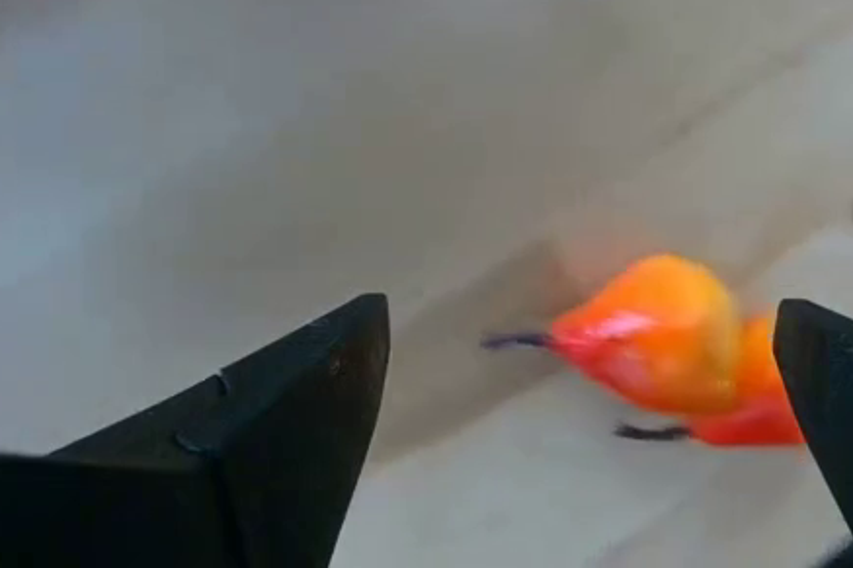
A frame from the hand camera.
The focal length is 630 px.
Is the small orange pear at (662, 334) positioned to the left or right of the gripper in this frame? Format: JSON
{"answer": "right"}
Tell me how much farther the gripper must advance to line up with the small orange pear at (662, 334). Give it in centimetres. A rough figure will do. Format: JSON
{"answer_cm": 1}
